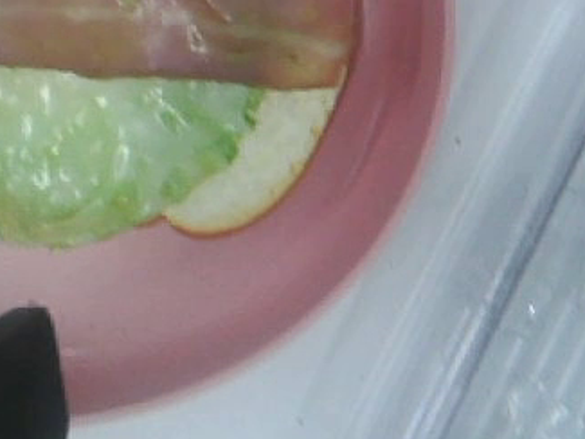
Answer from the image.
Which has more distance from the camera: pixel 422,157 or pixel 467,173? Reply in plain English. From the camera's viewpoint, the farther of pixel 467,173 and pixel 422,157 is pixel 467,173.
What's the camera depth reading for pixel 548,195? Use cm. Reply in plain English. The distance from the camera to pixel 548,195 comes out to 30.0 centimeters.
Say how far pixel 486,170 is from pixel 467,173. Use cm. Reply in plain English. The vector from pixel 486,170 to pixel 467,173 has a length of 0.7 centimeters.
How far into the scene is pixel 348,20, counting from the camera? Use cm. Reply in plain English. Pixel 348,20 is at a depth of 24.9 centimeters.
